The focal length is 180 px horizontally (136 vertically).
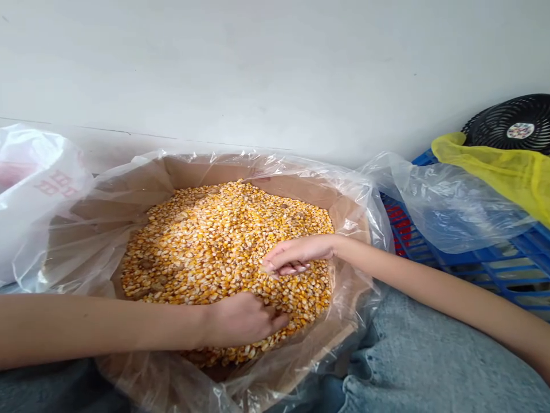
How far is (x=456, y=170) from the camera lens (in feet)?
1.016

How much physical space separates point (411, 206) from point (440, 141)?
0.157 metres

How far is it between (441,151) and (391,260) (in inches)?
10.22

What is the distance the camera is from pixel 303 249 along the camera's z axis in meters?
0.236

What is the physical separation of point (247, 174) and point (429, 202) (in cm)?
37.1

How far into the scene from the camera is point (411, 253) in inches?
16.34

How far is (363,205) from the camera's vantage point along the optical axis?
1.058 feet

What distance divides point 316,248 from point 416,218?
181mm

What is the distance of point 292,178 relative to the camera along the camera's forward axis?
0.431m

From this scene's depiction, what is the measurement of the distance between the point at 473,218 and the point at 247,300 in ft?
1.181

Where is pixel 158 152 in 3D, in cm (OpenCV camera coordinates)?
(-22.2, -13.6, 33.6)

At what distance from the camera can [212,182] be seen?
1.522 ft

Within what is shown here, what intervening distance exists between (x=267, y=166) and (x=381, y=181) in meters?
0.238

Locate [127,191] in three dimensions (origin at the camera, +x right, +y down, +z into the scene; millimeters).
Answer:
(-260, -36, 312)

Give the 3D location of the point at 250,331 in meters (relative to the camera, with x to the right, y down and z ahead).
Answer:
(-0.028, 0.191, 0.210)

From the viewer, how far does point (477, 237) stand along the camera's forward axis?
0.852ft

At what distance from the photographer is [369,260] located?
9.36 inches

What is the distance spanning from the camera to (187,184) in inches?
17.18
